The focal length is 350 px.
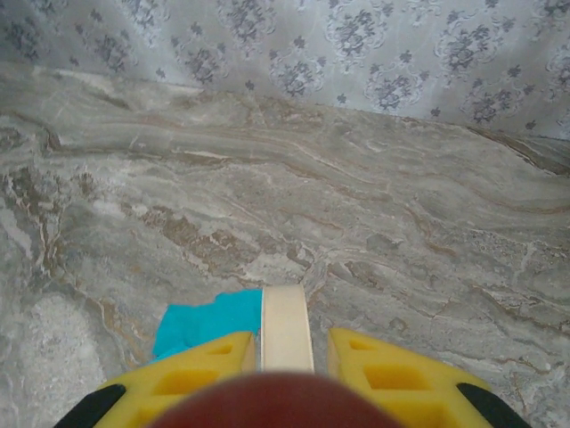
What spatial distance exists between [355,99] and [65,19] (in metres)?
0.35

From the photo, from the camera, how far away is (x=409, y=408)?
0.06 m

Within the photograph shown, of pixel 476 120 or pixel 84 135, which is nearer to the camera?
pixel 84 135

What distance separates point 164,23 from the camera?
15.18 inches

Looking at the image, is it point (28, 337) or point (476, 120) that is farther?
point (476, 120)

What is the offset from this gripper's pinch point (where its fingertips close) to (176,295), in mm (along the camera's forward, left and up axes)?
(209, 96, -35)

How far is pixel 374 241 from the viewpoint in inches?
13.43

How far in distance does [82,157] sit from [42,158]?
1.67 inches

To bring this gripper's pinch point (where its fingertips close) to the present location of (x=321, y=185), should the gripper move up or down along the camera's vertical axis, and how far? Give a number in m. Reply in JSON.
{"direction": "up", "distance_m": 0.067}

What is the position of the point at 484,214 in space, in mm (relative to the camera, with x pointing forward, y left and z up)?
(364, -208, 0)

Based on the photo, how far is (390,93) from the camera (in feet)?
1.36

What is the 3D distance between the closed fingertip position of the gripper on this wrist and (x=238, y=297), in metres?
0.22

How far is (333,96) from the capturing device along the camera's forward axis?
0.43 meters

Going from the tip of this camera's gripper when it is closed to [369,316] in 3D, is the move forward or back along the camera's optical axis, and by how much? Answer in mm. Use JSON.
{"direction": "forward", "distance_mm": 207}

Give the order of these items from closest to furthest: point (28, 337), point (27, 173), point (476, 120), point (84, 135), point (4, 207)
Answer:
1. point (28, 337)
2. point (4, 207)
3. point (27, 173)
4. point (84, 135)
5. point (476, 120)

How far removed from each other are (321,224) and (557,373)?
0.23m

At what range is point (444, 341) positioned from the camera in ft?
0.96

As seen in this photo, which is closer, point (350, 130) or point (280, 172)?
point (280, 172)

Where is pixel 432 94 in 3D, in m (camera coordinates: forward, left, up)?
(0.408, -0.173, 0.141)

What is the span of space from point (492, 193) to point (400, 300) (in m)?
0.17

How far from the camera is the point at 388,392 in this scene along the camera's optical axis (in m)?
0.06

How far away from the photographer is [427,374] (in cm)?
6.6

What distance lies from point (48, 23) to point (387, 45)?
1.291 feet

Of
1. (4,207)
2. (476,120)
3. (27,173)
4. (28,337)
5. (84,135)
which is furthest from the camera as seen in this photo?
(476,120)

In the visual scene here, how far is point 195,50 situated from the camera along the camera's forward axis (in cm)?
40.8

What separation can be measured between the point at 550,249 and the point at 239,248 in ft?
1.02

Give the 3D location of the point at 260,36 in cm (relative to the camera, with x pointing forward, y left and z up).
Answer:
(38.1, 2.8, 19.6)
